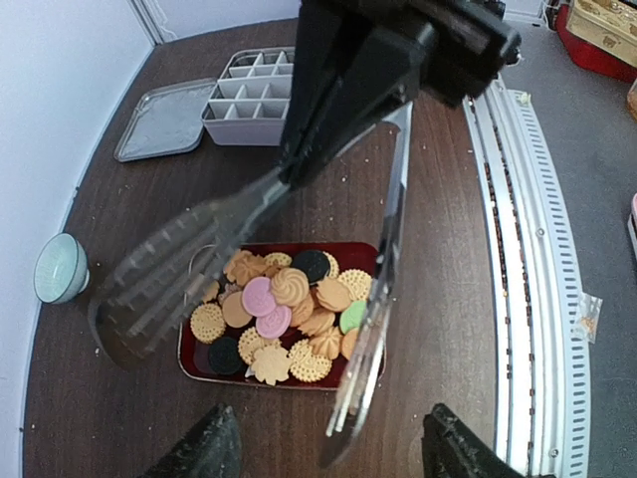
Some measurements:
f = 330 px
Could you work out the distance between the spot at <242, 145> and the spot at <617, 196> in inches? approx. 23.5 inches
i need the depth for the spot at <290, 347>
Measure in inches. approx. 14.3 inches
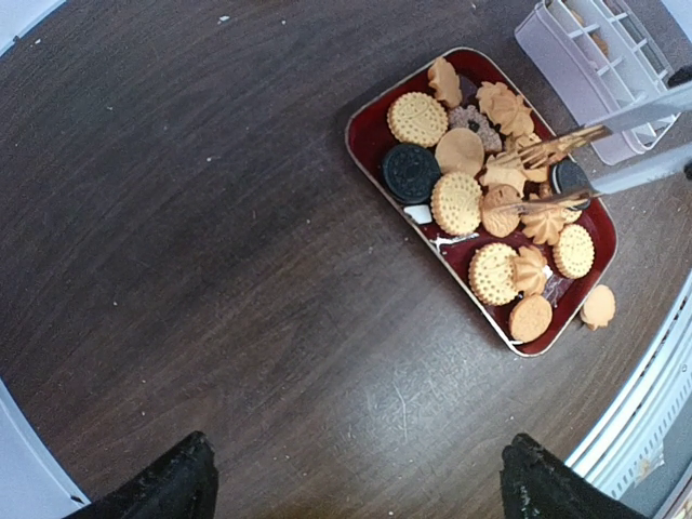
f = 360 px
Could you work out the distance between the spot at <357, 40> and the spot at <195, 245> in inches? approx. 8.7 inches
i need the depth for the spot at <130, 321>
Measure in inches. approx. 9.2 inches
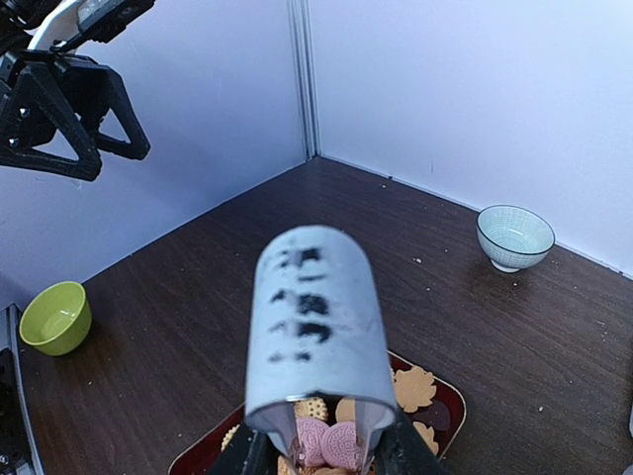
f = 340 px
Could you work out the distance between the spot at <169, 161> and the spot at <448, 430> in inches? approx. 22.9 inches
i need the depth for the spot at <563, 163>
Measure in inches. approx. 16.2 inches
